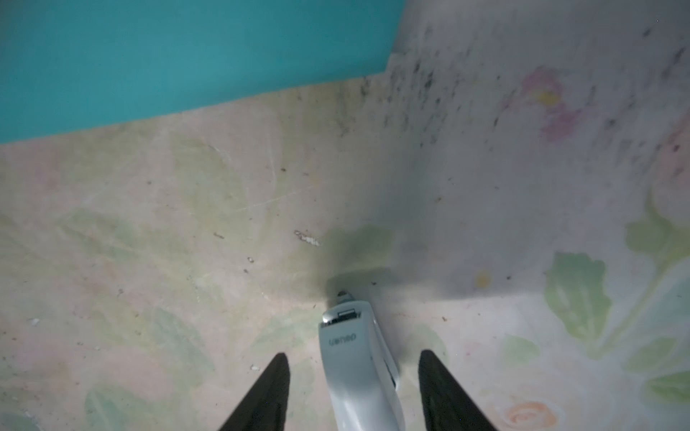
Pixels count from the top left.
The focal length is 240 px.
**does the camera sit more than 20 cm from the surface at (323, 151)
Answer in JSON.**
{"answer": false}

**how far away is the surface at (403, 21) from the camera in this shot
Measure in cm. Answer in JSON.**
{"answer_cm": 8.1}

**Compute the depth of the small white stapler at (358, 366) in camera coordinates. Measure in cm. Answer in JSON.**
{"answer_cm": 8.9}

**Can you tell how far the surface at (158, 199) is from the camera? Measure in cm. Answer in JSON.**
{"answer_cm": 10.2}

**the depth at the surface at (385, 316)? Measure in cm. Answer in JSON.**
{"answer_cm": 11.7}

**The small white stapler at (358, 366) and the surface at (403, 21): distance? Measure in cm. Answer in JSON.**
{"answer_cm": 11.3}

